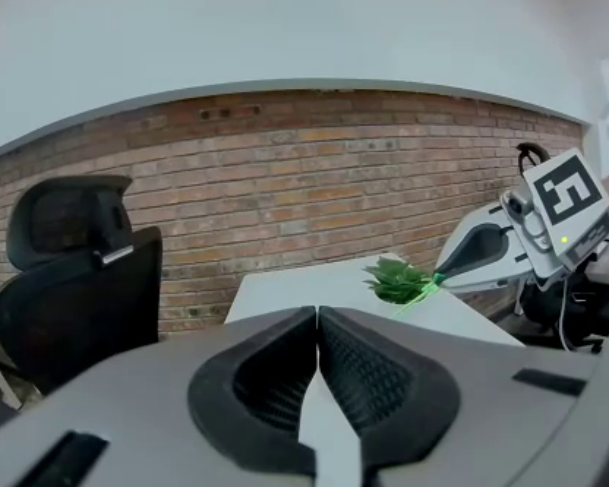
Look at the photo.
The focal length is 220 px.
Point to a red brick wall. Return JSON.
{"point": [280, 179]}
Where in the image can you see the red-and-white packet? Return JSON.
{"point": null}
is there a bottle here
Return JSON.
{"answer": false}
